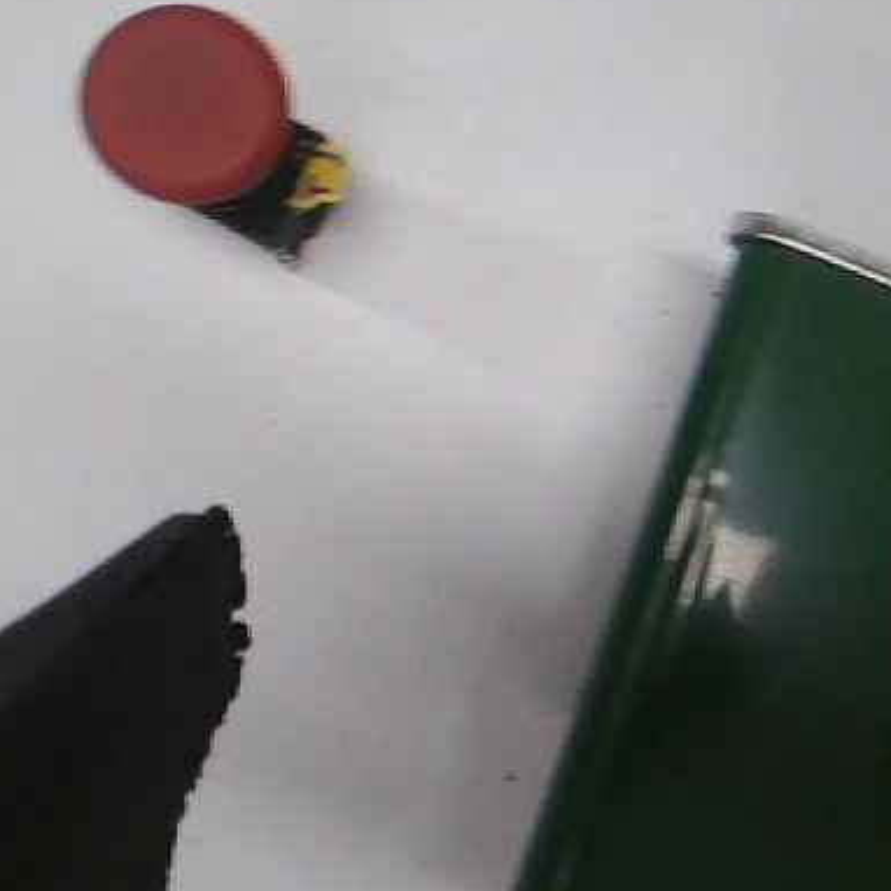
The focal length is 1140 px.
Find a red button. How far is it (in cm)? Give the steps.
Location: (185, 89)
Edge pixels: (82, 104), (288, 104)
Apparent size = 288 - 82 = 206 px
Physical size ≈ 3.7 cm
Depth = focal length · physical size / apparent size = 1140 · 3.7 / 206 = 20.5 cm
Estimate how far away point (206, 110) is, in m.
0.21
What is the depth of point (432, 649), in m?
0.28
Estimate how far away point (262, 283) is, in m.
0.29
